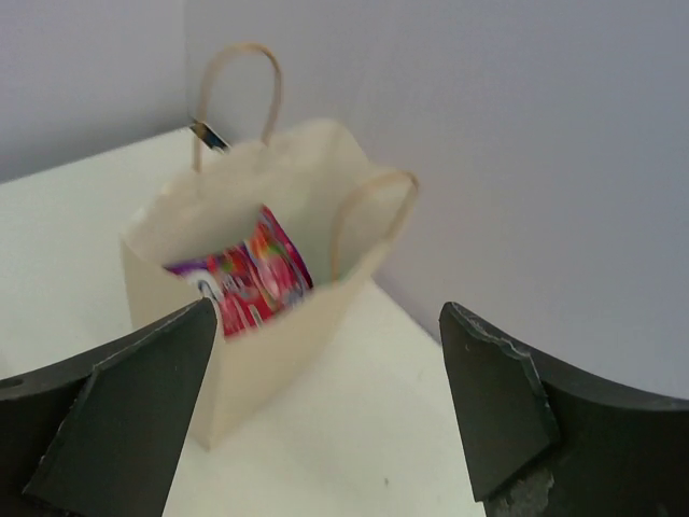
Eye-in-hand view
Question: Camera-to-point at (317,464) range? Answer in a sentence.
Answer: From the lens, the point at (317,464) is about 0.527 m away.

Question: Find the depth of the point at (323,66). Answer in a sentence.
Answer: Looking through the camera, the point at (323,66) is about 0.597 m away.

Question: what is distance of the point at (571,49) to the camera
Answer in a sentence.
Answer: Seen from the camera, the point at (571,49) lies at a depth of 0.393 m.

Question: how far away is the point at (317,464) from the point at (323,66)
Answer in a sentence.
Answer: In the real scene, the point at (323,66) and the point at (317,464) are separated by 0.538 m, point to point.

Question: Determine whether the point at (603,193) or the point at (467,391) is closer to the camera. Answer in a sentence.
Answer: In the depth comparison of the point at (603,193) and the point at (467,391), the closer one is the point at (467,391).

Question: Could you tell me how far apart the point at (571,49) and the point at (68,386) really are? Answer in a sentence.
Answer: The straight-line distance between the point at (571,49) and the point at (68,386) is 0.471 m.

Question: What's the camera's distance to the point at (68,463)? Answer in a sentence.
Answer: In this image, the depth of the point at (68,463) is roughly 0.071 m.

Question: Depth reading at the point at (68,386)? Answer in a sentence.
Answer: Judging by eye, the point at (68,386) is 0.073 m from the camera.

